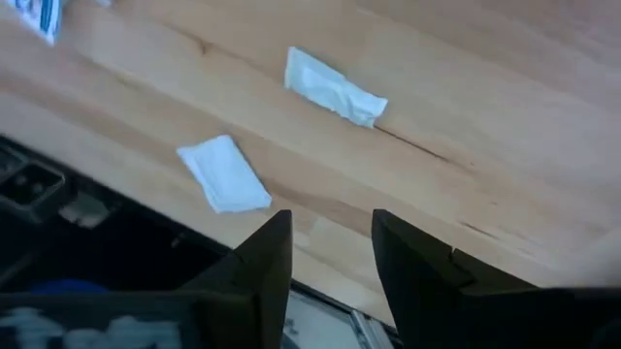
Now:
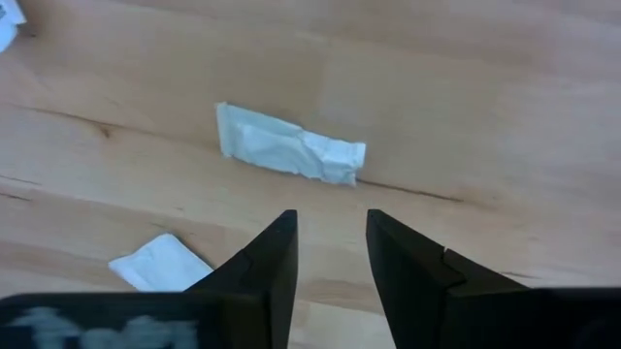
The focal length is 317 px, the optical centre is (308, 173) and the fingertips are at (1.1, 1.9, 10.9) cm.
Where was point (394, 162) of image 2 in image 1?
[404, 118]
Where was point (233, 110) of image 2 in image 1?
[299, 54]
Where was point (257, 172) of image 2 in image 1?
[305, 103]
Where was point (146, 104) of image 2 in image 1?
[238, 34]
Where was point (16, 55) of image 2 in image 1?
out of view
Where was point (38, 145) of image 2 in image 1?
[151, 48]
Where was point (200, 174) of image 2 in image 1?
[263, 96]
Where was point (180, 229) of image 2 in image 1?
[238, 134]
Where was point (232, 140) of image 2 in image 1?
[294, 75]
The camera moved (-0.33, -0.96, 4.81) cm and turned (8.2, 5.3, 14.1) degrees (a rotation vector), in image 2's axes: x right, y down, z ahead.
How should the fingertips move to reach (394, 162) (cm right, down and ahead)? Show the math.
In image 1: (404, 118)
Lens distortion: small
Without the rotation = (404, 118) rotated by (-8.2, -5.3, -14.1) degrees = (361, 147)
Disparity in x = 361 - 394 = -33 px
Pixels from centre = 361 - 308 = 53 px
Depth = (focal length · move right - pixels from centre · move ahead) / disparity = (317 · (-0.33) - 53 · 4.81) / (-33) = (-104.61 - 254.93) / (-33) = -359.54 / (-33) = 10.9 cm
Right of the camera = (x - centre x) · depth / focal length = (394 - 308) · 10.9 / 317 = 3.0 cm
Down from the camera = (y - centre y) · depth / focal length = (162 - 173) · 10.9 / 317 = -0.4 cm
Offset = (right, down, depth) - fingertips = (3.0, -0.4, 10.9) - (1.1, 1.9, 10.9) = (1.9, -2.3, 0.0) cm
Is that point where the fingertips would close? no
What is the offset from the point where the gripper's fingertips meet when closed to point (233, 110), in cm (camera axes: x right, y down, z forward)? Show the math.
In image 1: (299, 54)
Lens distortion: small
Without the rotation = (299, 54) rotated by (-8.2, -5.3, -14.1) degrees = (248, 111)
Disparity in x = 248 - 233 = 15 px
Pixels from centre = 248 - 308 = -60 px
Depth = (focal length · move right - pixels from centre · move ahead) / disparity = (317 · (-0.33) - (-60) · 4.81) / 15 = (-104.61 - (-288.6)) / 15 = 183.99 / 15 = 12.3 cm
Right of the camera = (x - centre x) · depth / focal length = (233 - 308) · 12.3 / 317 = -2.9 cm
Down from the camera = (y - centre y) · depth / focal length = (110 - 173) · 12.3 / 317 = -2.4 cm
Offset = (right, down, depth) - fingertips = (-2.9, -2.4, 12.3) - (1.1, 1.9, 10.9) = (-4.0, -4.3, 1.4) cm
Is that point where the fingertips would close? no
